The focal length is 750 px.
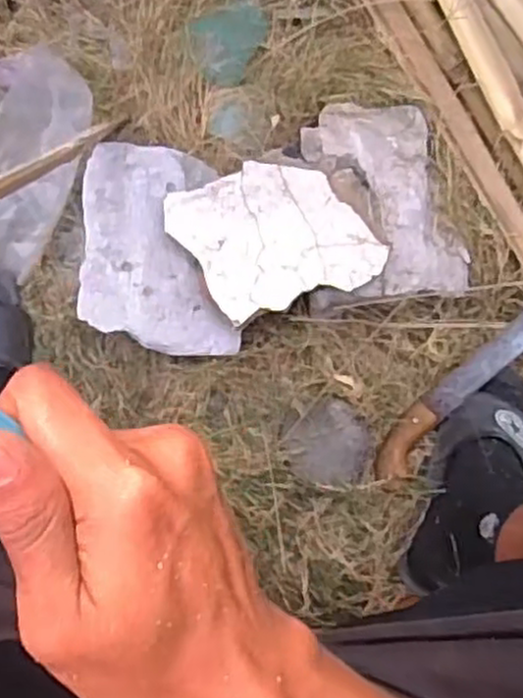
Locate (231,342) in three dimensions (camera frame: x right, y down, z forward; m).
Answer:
(-0.030, -0.006, 0.725)

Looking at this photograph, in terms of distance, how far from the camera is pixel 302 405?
0.772 metres

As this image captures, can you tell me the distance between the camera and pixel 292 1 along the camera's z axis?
0.802 meters

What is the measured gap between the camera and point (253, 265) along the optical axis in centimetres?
66.2

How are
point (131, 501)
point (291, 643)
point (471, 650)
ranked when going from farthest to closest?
1. point (471, 650)
2. point (291, 643)
3. point (131, 501)

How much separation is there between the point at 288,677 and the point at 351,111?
0.613 meters

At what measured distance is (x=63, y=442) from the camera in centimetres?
20.5

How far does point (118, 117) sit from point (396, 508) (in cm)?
50.5

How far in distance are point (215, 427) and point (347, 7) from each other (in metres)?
0.458

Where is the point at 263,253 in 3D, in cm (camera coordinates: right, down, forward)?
(0.2, -8.4, 66.4)

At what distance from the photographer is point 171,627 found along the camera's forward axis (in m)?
0.209

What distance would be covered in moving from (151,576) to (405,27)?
725mm

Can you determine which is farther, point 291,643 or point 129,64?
point 129,64

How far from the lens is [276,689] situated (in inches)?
9.19

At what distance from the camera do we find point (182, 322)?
70.5 centimetres

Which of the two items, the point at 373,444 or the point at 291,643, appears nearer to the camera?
the point at 291,643

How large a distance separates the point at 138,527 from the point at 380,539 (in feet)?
1.839

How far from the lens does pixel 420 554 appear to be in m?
0.679

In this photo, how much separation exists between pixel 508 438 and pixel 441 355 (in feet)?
0.360

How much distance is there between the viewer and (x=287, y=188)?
666mm

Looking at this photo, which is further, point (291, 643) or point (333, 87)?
point (333, 87)

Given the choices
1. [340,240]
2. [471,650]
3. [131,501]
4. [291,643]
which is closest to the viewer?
[131,501]

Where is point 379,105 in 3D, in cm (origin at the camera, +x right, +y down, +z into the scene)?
(11.3, -23.3, 72.8)
